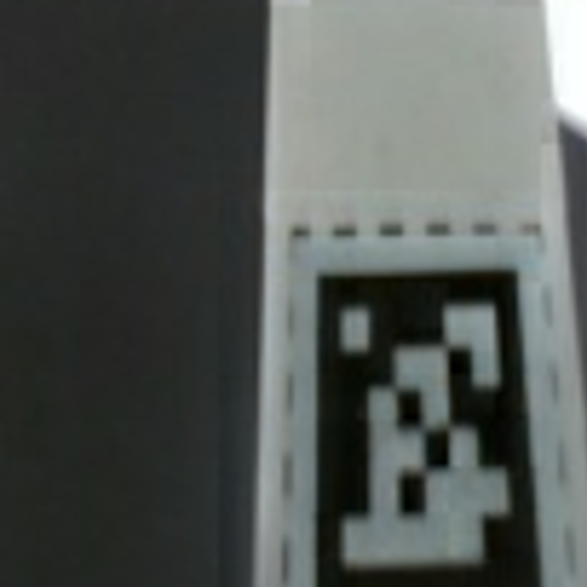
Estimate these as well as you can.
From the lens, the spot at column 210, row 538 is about 14.8 inches away.
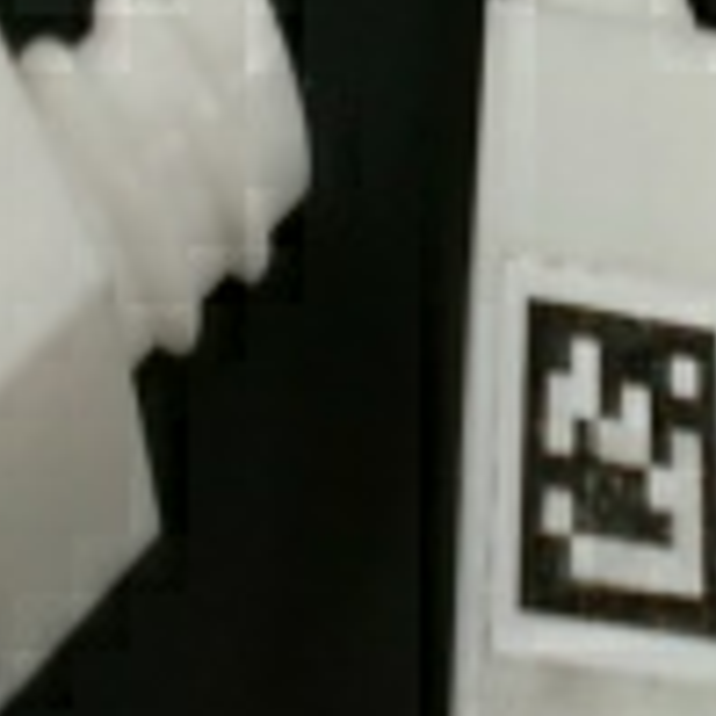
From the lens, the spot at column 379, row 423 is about 5.6 inches away.
